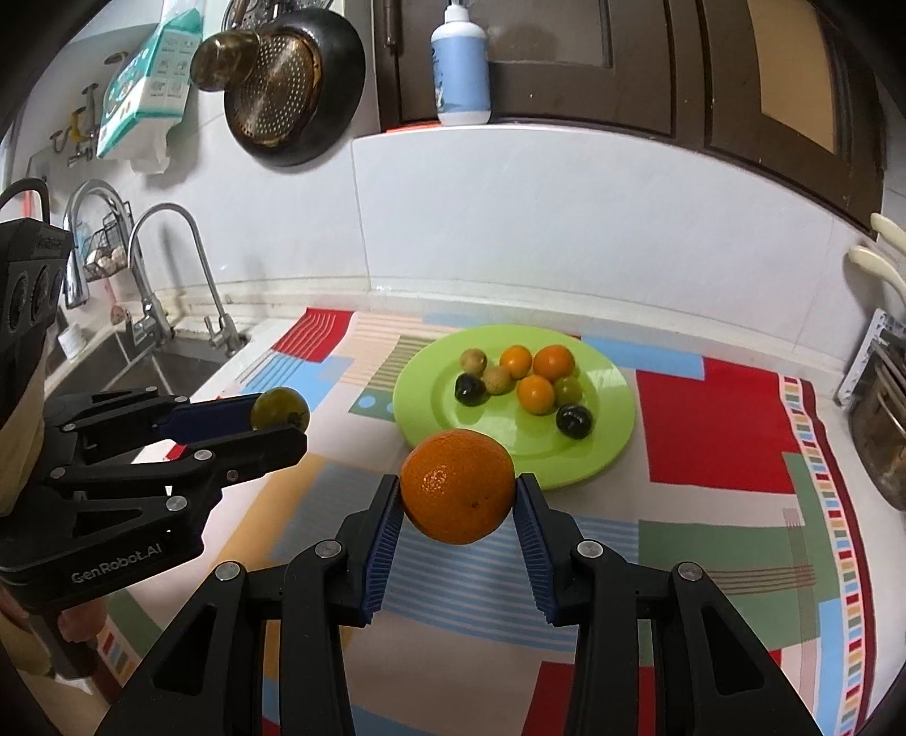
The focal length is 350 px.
Were the faucet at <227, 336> swapped with the fruit at <457, 481>, would the faucet move toward the left side of the frame? no
If the fruit at <457, 481> were packed so it is in the same image column as the faucet, would that mean pushing it left? yes
In a depth map where nearer surfaces are rendered brighter, which of the fruit at <457, 481> or the faucet would appear darker? the faucet
If a cord tied at the lens exactly reached the fruit at <457, 481>, would it be too short for the faucet? yes
